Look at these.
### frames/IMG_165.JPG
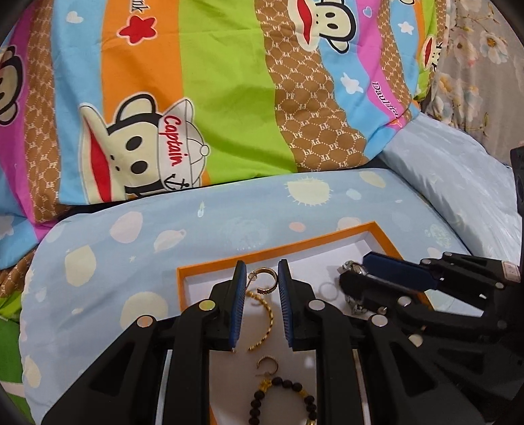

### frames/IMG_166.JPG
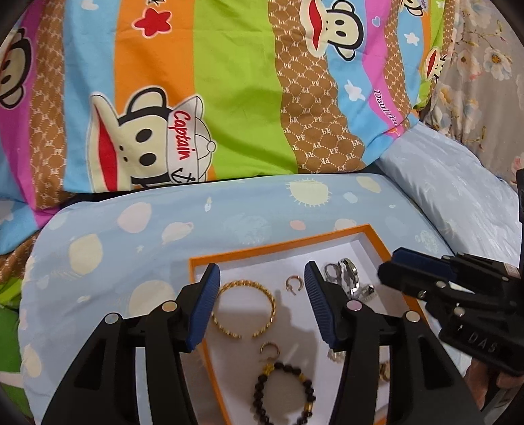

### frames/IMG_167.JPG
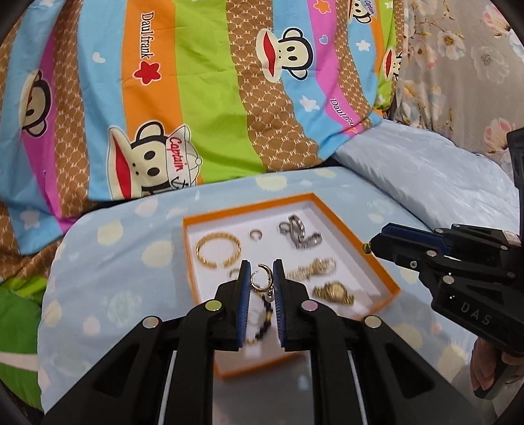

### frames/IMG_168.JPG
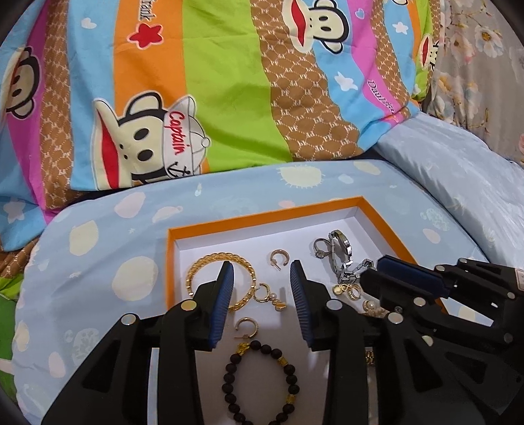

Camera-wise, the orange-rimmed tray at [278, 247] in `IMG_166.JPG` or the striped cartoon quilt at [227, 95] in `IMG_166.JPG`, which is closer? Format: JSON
{"value": "orange-rimmed tray"}
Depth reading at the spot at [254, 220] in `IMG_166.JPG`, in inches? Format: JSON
{"value_in": 9.8}
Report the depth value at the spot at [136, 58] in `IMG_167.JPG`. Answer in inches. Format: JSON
{"value_in": 12.1}
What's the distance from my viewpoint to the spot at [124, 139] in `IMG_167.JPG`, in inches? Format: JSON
{"value_in": 13.0}
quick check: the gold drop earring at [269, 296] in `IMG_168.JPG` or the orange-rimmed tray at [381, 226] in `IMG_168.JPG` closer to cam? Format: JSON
{"value": "gold drop earring"}
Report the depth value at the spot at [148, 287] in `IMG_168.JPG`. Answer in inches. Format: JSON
{"value_in": 6.2}
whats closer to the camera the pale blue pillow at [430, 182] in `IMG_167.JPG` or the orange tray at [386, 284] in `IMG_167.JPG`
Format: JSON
{"value": "orange tray"}
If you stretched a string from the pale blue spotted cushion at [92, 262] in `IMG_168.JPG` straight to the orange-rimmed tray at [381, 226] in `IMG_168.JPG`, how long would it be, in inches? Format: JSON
{"value_in": 12.4}
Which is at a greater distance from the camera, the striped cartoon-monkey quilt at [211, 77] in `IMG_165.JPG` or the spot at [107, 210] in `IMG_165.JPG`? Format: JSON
{"value": "striped cartoon-monkey quilt at [211, 77] in `IMG_165.JPG`"}
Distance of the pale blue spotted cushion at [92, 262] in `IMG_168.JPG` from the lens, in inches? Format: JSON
{"value_in": 6.5}
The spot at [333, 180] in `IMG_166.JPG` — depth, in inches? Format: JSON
{"value_in": 12.9}
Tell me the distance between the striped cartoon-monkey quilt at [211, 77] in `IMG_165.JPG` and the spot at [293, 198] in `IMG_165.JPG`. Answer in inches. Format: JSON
{"value_in": 8.9}
